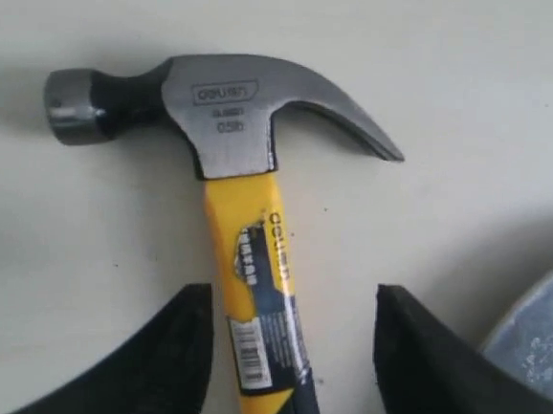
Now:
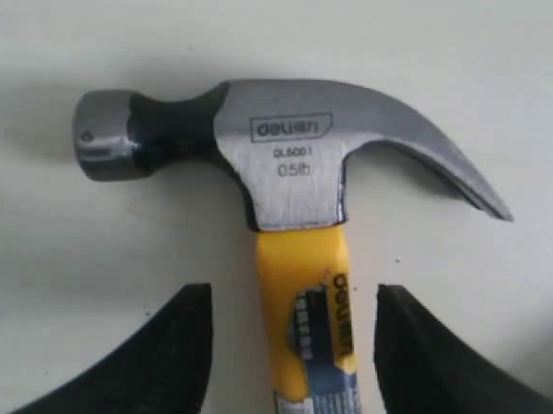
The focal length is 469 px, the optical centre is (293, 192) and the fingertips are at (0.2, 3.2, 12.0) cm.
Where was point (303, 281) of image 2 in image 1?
[244, 219]
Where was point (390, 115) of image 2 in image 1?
[303, 80]
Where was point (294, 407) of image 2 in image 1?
[244, 326]
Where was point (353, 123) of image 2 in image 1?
[275, 87]
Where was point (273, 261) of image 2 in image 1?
[218, 204]
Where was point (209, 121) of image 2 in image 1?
[157, 89]
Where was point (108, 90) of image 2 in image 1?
[71, 69]
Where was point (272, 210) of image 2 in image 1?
[215, 161]
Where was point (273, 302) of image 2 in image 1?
[220, 238]
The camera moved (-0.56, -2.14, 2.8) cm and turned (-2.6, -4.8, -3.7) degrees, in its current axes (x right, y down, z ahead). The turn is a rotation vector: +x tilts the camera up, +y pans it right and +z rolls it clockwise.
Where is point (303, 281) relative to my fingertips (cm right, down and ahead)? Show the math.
Match in image 1: (244, 219)
Lens distortion: small
Corrected for the turn = (244, 219) rotated by (2.6, 4.8, 3.7) degrees = (283, 196)
Parallax in y = 196 − 281 = -85 px
Pixels from centre = 196 − 192 = 4 px
Depth = (focal length × move down − pixels from centre × move ahead) ÷ parallax = (469 × (-2.14) − 4 × 2.8) ÷ (-85) = (-1003.66 − 11.2) ÷ (-85) = -1014.86 ÷ (-85) = 11.9 cm
Right of the camera = (x − centre x) × depth ÷ focal length = (303 − 293) × 11.9 ÷ 469 = 0.3 cm
Down from the camera = (y − centre y) × depth ÷ focal length = (281 − 192) × 11.9 ÷ 469 = 2.3 cm
From the fingertips = (right, down, depth) − fingertips = (0.3, 2.3, 11.9) − (0.2, 3.2, 12.0) = (0.1, -0.9, -0.1) cm
Is that point where the fingertips would close? yes
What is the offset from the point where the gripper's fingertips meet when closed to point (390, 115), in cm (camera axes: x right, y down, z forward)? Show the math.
Match in image 1: (303, 80)
Lens distortion: small
Corrected for the turn = (303, 80) rotated by (2.6, 4.8, 3.7) degrees = (351, 59)
Parallax in y = 59 − 115 = -56 px
Pixels from centre = 59 − 192 = -133 px
Depth = (focal length × move down − pixels from centre × move ahead) ÷ parallax = (469 × (-2.14) − (-133) × 2.8) ÷ (-56) = (-1003.66 − (-372.4)) ÷ (-56) = -631.26 ÷ (-56) = 11.3 cm
Right of the camera = (x − centre x) × depth ÷ focal length = (390 − 293) × 11.3 ÷ 469 = 2.3 cm
Down from the camera = (y − centre y) × depth ÷ focal length = (115 − 192) × 11.3 ÷ 469 = -1.9 cm
From the fingertips = (right, down, depth) − fingertips = (2.3, -1.9, 11.3) − (0.2, 3.2, 12.0) = (2.1, -5.1, -0.7) cm
Is that point where the fingertips would close? no
